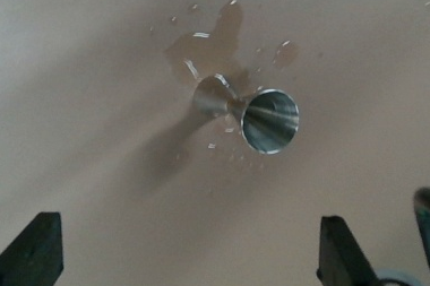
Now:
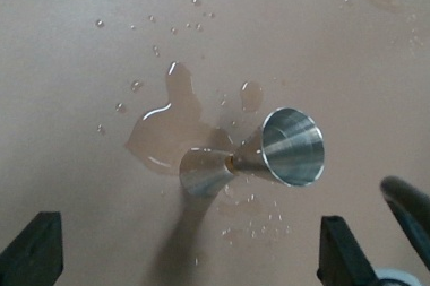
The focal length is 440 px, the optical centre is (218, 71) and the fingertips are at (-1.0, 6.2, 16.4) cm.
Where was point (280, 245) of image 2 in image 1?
[247, 175]
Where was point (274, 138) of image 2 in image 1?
[267, 105]
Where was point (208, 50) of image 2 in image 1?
[268, 1]
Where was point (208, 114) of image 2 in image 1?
[242, 54]
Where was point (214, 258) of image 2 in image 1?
[193, 160]
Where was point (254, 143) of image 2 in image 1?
[246, 105]
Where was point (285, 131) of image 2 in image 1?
[277, 106]
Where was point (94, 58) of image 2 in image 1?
out of view
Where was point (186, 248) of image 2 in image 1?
[176, 143]
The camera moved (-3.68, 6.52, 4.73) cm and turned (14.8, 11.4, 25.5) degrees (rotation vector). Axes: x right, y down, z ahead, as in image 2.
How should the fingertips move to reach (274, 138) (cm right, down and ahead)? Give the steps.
Same point in image 1: (267, 105)
Lens distortion: small
Without the rotation = (267, 105) rotated by (-14.8, -11.4, -25.5) degrees = (218, 214)
Parallax in y = 214 - 138 = 76 px
Pixels from centre = 214 - 71 = 143 px
Depth = (focal length * move down - pixels from centre * move ahead) / parallax = (440 * 6.52 - 143 * 4.73) / 76 = (2868.8 - 676.39) / 76 = 2192.41 / 76 = 28.8 cm
Right of the camera = (x - centre x) * depth / focal length = (274 - 218) * 28.8 / 440 = 3.7 cm
Down from the camera = (y - centre y) * depth / focal length = (138 - 71) * 28.8 / 440 = 4.4 cm
From the fingertips = (right, down, depth) - fingertips = (3.7, 4.4, 28.8) - (-1.0, 6.2, 16.4) = (4.7, -1.8, 12.4) cm
If I closed now, would that point be between the fingertips? no
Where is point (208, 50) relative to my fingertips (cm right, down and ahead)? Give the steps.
Same point in image 1: (268, 1)
Lens distortion: small
Without the rotation = (268, 1) rotated by (-14.8, -11.4, -25.5) degrees = (173, 117)
Parallax in y = 117 - 50 = 67 px
Pixels from centre = 117 - 71 = 46 px
Depth = (focal length * move down - pixels from centre * move ahead) / parallax = (440 * 6.52 - 46 * 4.73) / 67 = (2868.8 - 217.58) / 67 = 2651.22 / 67 = 39.6 cm
Right of the camera = (x - centre x) * depth / focal length = (208 - 218) * 39.6 / 440 = -0.9 cm
Down from the camera = (y - centre y) * depth / focal length = (50 - 71) * 39.6 / 440 = -1.9 cm
From the fingertips = (right, down, depth) - fingertips = (-0.9, -1.9, 39.6) - (-1.0, 6.2, 16.4) = (0.1, -8.1, 23.2) cm
If I closed now, would that point be between the fingertips? no
